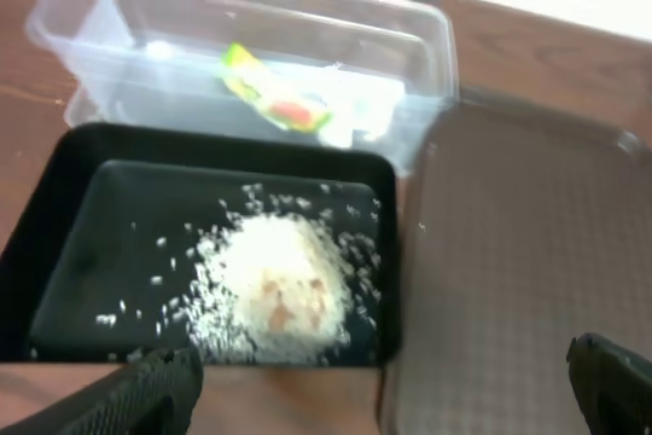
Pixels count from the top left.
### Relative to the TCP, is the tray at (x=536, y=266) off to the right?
yes

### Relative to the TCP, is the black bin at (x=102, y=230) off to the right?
no

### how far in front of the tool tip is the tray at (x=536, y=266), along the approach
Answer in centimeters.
25.0 cm along the approach axis.

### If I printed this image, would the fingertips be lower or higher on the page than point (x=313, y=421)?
In the image, the fingertips appear higher than point (x=313, y=421).

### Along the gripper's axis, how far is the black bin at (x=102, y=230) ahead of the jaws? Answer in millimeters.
205 mm along the approach axis.

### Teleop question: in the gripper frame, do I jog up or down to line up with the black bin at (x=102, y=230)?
It's down.

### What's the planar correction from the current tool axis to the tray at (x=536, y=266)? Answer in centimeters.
The gripper should go 15.0 cm to the right and 13.7 cm down.

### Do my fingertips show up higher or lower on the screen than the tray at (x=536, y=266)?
In the photo, the fingertips appear lower than the tray at (x=536, y=266).

